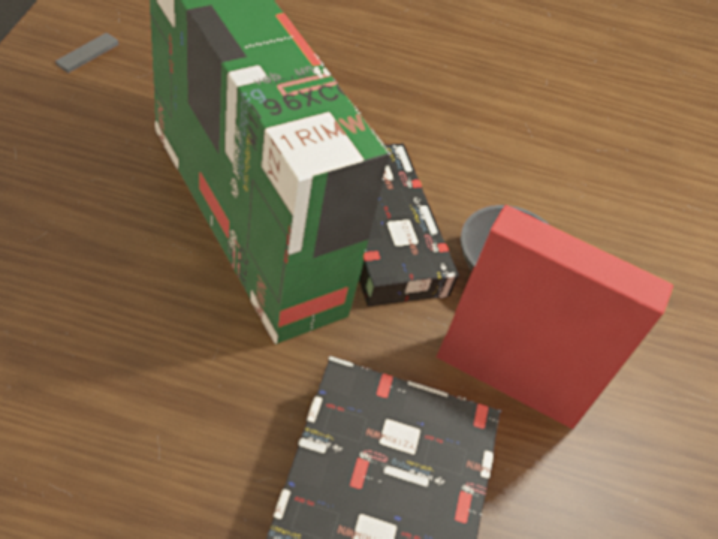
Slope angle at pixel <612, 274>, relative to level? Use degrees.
0
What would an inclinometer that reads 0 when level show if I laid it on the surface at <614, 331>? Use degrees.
90
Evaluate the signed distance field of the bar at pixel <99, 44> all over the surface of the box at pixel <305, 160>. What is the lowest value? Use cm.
10.7
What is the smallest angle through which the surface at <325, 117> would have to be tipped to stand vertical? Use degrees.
90
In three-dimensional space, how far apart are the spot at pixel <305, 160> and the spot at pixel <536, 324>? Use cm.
18.7
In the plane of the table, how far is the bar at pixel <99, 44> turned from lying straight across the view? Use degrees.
54
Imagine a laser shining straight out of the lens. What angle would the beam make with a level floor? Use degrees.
51
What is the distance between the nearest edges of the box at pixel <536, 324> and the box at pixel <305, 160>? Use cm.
7.2
